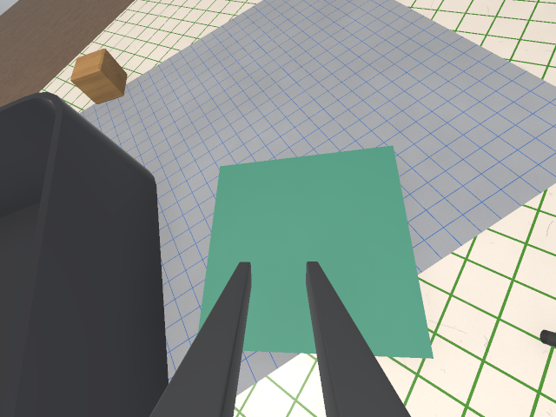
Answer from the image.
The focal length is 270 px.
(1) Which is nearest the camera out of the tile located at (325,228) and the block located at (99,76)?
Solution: tile
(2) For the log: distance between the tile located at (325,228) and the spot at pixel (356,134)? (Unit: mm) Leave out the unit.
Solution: 70
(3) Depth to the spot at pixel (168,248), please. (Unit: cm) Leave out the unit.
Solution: 17.3
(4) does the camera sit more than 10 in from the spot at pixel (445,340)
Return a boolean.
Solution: False
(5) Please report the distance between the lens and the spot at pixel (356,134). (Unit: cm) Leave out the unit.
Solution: 17.6
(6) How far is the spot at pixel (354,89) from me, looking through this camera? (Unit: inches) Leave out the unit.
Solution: 7.6
